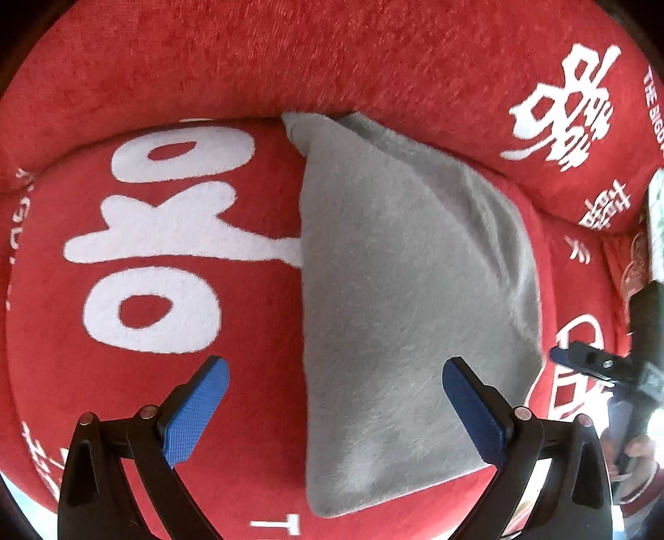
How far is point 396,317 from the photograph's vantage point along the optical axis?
13.6 centimetres

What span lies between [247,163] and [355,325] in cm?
15.8

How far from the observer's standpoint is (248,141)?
0.20 meters

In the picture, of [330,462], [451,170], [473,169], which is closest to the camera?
[330,462]

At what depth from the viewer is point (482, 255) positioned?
0.17 metres

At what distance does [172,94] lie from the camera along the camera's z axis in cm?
12.1

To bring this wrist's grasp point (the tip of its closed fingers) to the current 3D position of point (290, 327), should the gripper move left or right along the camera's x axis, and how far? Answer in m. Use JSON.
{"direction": "left", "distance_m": 0.029}

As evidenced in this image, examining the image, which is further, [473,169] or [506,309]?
[473,169]

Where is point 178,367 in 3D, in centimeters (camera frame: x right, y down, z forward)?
(-10.4, 5.8, 14.4)

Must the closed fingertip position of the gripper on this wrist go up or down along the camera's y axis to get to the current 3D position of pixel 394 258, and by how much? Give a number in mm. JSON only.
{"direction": "up", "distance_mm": 47}

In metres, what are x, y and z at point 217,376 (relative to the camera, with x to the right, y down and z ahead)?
(-0.049, 0.040, 0.096)

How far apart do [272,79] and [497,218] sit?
212 millimetres

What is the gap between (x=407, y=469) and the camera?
12.1 centimetres

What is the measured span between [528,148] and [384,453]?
304 mm

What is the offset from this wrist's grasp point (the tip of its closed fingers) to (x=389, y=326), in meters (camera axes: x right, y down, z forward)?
(0.030, -0.011, 0.004)

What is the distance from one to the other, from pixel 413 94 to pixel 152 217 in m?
0.22

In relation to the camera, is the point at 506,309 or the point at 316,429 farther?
the point at 506,309

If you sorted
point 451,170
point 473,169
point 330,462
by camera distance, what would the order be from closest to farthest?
point 330,462
point 451,170
point 473,169

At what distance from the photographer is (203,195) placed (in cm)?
17.6

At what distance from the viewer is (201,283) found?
0.16 metres

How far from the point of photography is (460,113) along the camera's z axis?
0.16 m

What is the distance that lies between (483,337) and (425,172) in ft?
0.46

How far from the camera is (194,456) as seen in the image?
129 millimetres

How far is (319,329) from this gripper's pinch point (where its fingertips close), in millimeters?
12

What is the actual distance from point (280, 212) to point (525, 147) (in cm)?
25.7

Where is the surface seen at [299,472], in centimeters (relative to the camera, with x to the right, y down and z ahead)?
(-2.6, 14.0, 15.2)

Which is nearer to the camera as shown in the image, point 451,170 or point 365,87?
point 365,87
